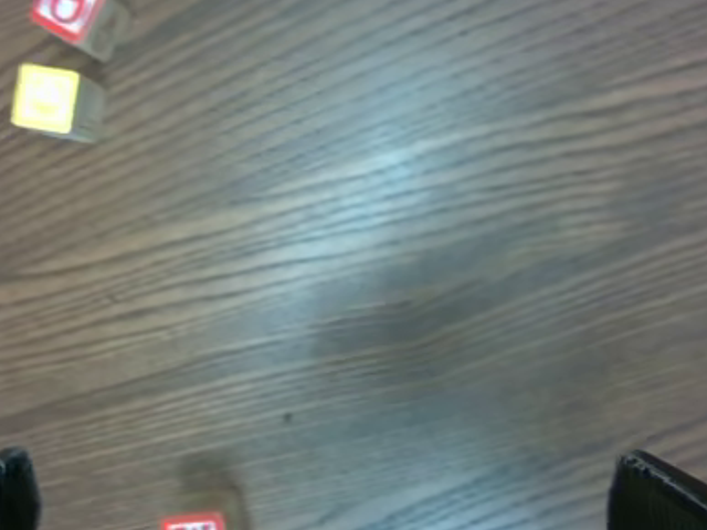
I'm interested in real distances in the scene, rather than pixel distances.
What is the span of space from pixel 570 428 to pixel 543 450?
0.055ft

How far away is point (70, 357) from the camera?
12.11 inches

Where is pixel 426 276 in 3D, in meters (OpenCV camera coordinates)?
(0.035, 0.006, 0.294)

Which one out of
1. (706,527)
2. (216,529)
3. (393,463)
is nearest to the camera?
(706,527)

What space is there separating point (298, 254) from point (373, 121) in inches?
2.98

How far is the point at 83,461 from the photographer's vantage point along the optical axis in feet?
1.014

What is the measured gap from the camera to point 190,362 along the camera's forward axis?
0.303m

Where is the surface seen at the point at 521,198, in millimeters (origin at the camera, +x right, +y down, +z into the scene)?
(80, -32, 290)

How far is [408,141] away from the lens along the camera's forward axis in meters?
0.292

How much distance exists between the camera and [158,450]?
0.306 metres

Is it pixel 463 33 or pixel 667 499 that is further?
pixel 463 33

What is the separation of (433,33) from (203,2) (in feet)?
0.385

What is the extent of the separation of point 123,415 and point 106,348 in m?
0.037

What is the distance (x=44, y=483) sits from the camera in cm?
31.1

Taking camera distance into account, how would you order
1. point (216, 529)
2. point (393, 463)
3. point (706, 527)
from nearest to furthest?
point (706, 527)
point (216, 529)
point (393, 463)

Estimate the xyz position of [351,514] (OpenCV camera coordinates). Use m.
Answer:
(-0.001, 0.126, 0.299)

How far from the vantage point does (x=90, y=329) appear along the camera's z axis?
1.006 ft

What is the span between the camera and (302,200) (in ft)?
0.974

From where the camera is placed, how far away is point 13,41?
305mm

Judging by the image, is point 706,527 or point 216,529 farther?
point 216,529

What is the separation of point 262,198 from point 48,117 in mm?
108

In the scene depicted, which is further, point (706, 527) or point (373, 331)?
point (373, 331)

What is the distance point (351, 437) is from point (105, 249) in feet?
0.527
